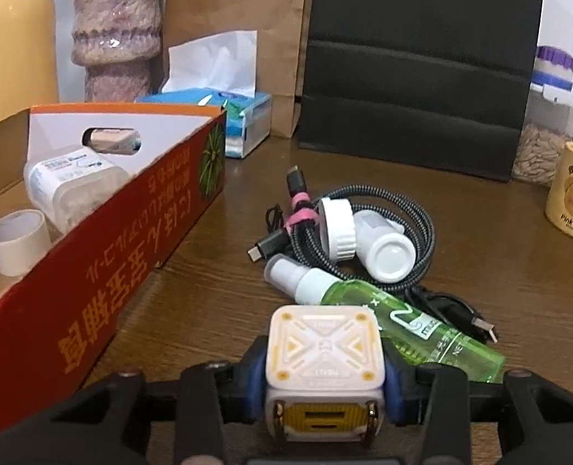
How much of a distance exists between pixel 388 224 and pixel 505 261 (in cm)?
11.2

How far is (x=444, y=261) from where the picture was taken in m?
0.275

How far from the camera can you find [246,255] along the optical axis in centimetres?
26.8

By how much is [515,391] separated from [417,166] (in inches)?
15.98

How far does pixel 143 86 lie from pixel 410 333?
52.5cm

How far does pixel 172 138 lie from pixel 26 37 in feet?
0.749

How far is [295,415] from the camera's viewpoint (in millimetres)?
106

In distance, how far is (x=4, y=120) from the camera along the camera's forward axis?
323 millimetres

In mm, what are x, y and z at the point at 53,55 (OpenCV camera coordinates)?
(-281, -210, 398)

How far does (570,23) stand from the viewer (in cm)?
41.9

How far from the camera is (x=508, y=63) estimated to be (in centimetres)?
37.7

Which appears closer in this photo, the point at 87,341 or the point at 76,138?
the point at 87,341

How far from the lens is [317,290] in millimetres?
199

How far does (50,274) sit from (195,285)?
0.111 m

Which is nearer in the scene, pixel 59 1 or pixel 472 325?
pixel 472 325

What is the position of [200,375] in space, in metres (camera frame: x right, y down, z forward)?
(-0.020, 0.033, 0.090)

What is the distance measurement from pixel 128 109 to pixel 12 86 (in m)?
0.163

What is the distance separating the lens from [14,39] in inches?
13.06

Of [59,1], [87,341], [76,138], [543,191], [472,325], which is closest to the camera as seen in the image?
[87,341]

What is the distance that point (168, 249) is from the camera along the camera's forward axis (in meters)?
0.255

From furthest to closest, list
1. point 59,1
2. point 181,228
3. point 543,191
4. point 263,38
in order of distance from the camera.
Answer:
point 59,1, point 263,38, point 543,191, point 181,228

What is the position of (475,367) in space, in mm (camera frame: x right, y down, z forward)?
(75, 54, 146)

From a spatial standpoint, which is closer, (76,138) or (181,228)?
(181,228)
